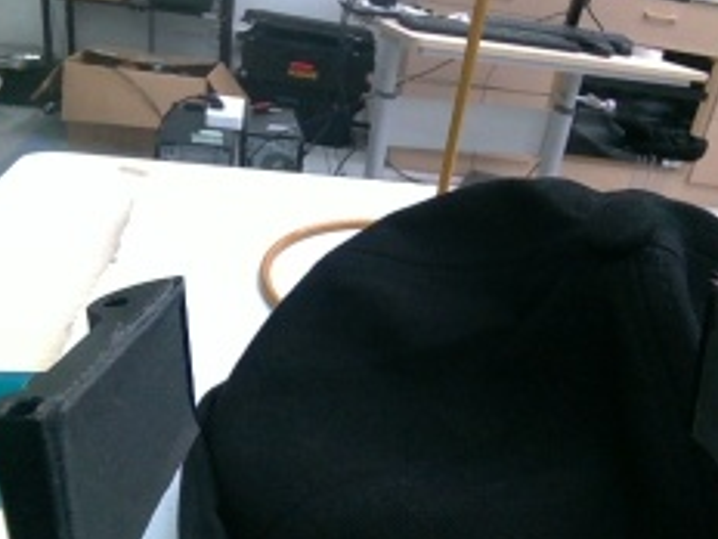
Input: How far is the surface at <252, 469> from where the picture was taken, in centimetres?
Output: approximately 16.4 centimetres
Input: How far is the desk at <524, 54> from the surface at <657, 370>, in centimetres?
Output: approximately 149.3 centimetres
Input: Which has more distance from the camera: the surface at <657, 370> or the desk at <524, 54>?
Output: the desk at <524, 54>
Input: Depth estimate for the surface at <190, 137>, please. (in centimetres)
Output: approximately 151.4 centimetres
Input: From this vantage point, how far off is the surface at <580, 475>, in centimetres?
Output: approximately 13.6 centimetres
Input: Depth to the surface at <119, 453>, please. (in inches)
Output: approximately 3.0 inches
